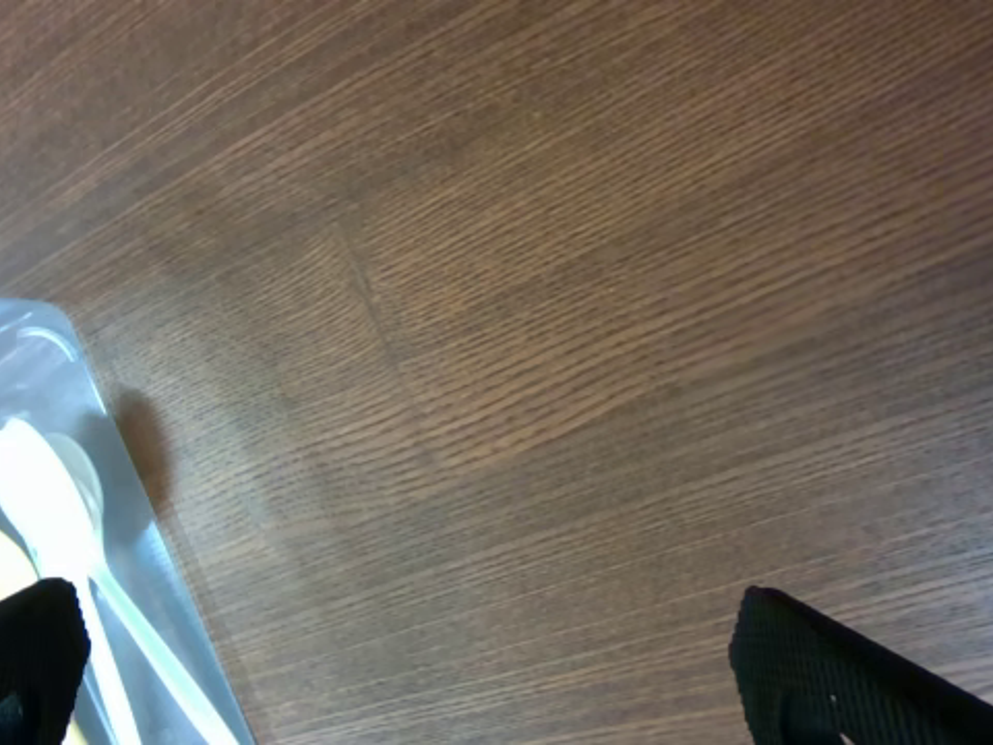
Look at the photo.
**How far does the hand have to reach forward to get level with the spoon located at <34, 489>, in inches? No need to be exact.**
6 inches.

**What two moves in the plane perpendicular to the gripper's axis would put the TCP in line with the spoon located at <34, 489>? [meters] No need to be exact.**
Left: 0.14 meters, down: 0.08 meters.

